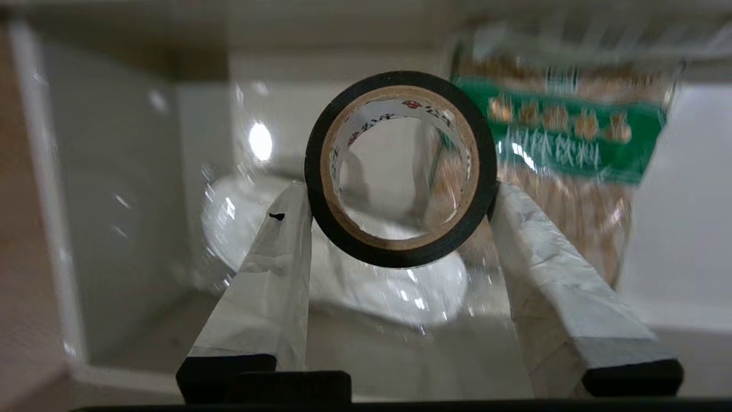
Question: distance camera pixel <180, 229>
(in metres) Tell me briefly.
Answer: Maybe 0.412 m.

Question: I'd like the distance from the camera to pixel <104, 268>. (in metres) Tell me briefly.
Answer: Close to 0.311 m.

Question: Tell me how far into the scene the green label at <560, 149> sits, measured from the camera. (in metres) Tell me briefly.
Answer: Depth: 0.321 m.

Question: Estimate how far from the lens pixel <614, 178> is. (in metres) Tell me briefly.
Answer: It's 0.323 m away.

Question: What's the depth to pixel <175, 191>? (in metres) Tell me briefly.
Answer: I'd estimate 0.410 m.

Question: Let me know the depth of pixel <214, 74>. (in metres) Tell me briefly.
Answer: The depth is 0.397 m.

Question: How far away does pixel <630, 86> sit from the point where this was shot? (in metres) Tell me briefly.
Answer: It's roughly 0.314 m from the lens.

